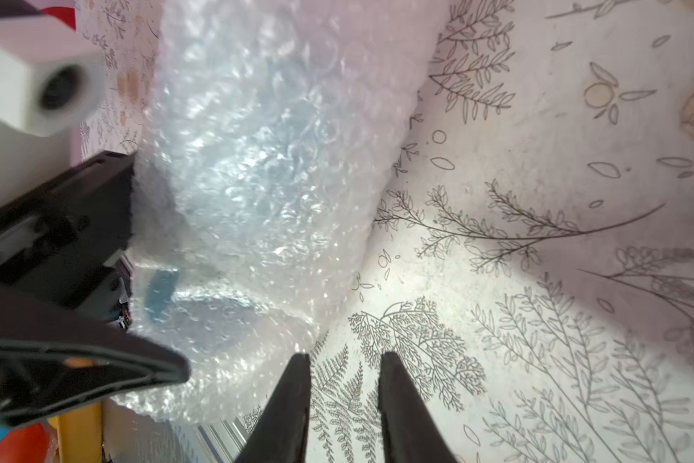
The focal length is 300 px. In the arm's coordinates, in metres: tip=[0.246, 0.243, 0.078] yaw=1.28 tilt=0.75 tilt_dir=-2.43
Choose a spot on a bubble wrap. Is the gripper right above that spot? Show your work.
Bubble wrap: pixel (300, 26)
Where the gripper would land: (428, 303)
Gap right in the image ≈ -0.002 m
Gap up in the image ≈ 0.092 m
Image right, in the arm's axes = (cos(yaw), sin(yaw)) = (cos(1.28), sin(1.28)) = (0.287, 0.958)
Image up, in the arm's axes = (-sin(yaw), cos(yaw)) = (-0.958, 0.287)
Move = gap right × image right + gap up × image up = -0.002 × (0.287, 0.958) + 0.092 × (-0.958, 0.287) = (-0.089, 0.024) m
New position = tip + move = (0.246, 0.243) + (-0.089, 0.024) = (0.157, 0.267) m
Distance to move = √((-0.089)² + 0.024²) = 0.092 m
Lined up (within 0.02 m)? 0.092 ≥ 0.02, so no
